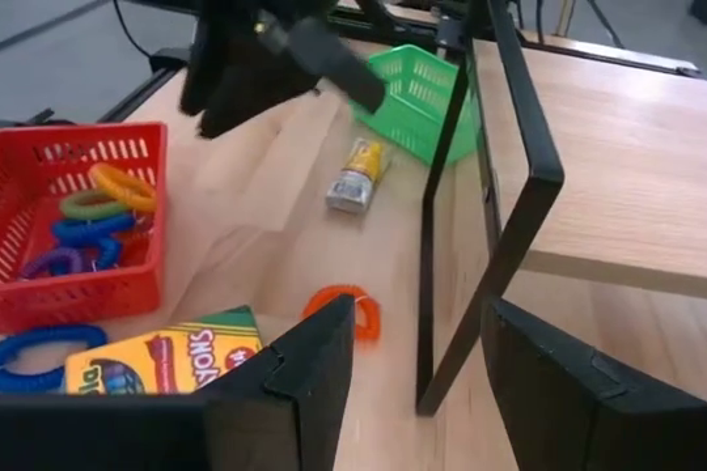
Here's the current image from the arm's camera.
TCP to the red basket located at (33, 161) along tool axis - 0.219m
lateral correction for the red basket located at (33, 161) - left
